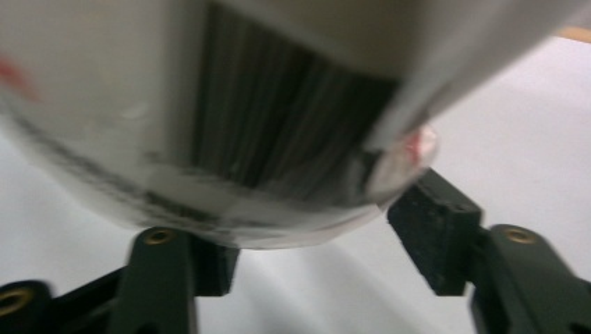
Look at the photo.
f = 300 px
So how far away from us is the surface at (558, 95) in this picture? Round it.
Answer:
0.20 metres.
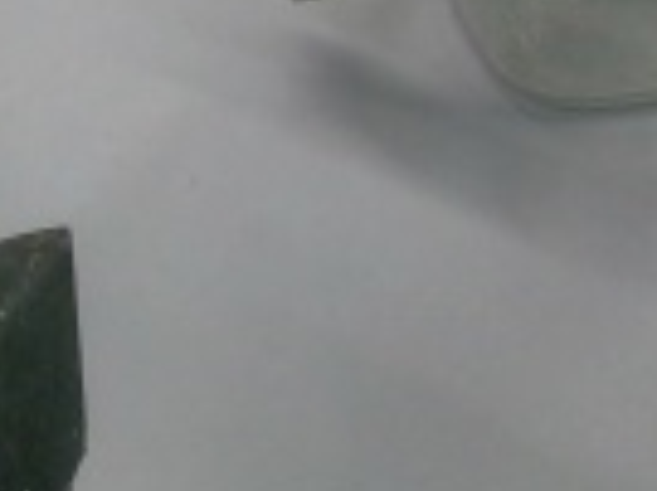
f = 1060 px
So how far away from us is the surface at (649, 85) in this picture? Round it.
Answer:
0.21 metres.
